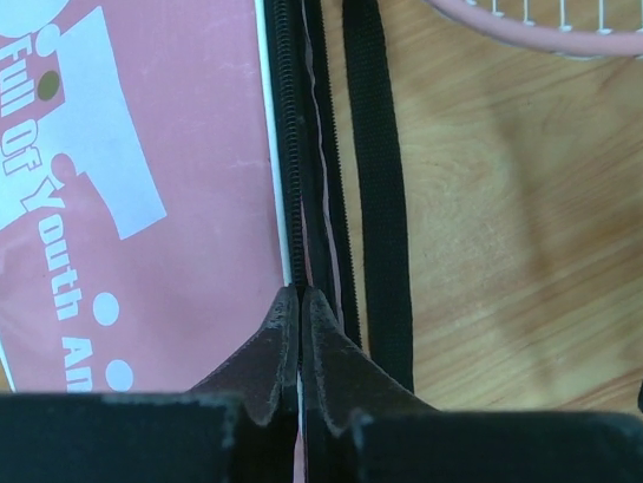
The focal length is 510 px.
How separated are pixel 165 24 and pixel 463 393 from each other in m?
0.20

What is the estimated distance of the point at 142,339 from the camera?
20.8cm

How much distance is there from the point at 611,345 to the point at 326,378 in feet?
0.58

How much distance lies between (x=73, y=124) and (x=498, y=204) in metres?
0.18

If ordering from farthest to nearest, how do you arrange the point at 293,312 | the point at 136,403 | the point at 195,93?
the point at 195,93
the point at 293,312
the point at 136,403

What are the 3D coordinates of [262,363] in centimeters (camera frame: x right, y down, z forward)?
(-1.1, 2.2, 9.1)

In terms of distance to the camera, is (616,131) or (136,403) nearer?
(136,403)

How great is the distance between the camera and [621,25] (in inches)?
8.36

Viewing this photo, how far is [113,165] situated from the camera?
8.22 inches

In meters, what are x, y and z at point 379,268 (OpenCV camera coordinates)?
(0.024, 0.011, 0.215)

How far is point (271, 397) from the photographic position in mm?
76

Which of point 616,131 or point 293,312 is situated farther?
point 616,131

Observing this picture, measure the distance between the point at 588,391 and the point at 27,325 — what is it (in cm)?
24.1

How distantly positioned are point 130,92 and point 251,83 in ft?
0.17

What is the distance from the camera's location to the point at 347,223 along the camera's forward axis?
8.43 inches

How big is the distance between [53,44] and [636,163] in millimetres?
248

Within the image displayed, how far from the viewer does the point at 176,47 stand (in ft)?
0.67

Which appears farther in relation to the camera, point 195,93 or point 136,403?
point 195,93

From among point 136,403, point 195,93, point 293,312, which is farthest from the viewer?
point 195,93

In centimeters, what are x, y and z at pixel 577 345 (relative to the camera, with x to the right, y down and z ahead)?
(10.6, 4.3, 21.3)

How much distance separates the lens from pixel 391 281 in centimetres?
21.5

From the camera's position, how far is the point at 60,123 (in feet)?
0.69

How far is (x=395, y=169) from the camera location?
215mm
